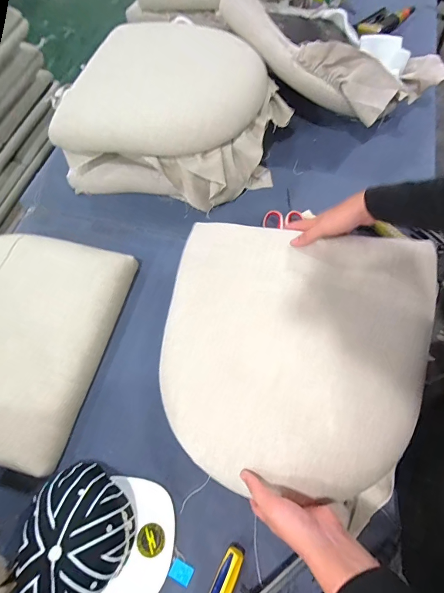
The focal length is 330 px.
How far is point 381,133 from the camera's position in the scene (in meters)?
0.900

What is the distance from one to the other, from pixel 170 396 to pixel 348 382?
297mm

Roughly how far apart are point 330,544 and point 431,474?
249mm

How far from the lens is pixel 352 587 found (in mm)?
375

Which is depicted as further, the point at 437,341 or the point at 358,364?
the point at 437,341

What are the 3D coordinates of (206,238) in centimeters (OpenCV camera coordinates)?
(-3.1, -11.9, 67.4)

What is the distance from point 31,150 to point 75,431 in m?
1.248

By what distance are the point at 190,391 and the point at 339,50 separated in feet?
2.629

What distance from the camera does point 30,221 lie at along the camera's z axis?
2.995 ft

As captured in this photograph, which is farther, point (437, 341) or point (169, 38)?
point (437, 341)

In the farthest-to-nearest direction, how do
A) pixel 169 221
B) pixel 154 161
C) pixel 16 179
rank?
pixel 16 179 > pixel 169 221 > pixel 154 161

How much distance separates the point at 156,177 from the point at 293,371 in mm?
601

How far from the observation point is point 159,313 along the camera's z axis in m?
0.729

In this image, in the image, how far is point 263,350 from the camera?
22.01 inches

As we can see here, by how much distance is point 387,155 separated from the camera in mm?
888

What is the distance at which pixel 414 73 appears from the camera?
0.867 m

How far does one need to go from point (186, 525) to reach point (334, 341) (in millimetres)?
410

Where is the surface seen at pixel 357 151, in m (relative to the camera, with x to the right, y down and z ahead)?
(0.378, -0.403, 0.903)

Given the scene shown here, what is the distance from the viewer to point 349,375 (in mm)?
520

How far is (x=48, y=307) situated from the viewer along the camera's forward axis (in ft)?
2.292

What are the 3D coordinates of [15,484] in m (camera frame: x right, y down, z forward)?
(-0.386, 0.350, 0.646)

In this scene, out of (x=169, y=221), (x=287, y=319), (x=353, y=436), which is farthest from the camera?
(x=169, y=221)

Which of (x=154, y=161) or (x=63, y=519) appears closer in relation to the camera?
(x=63, y=519)
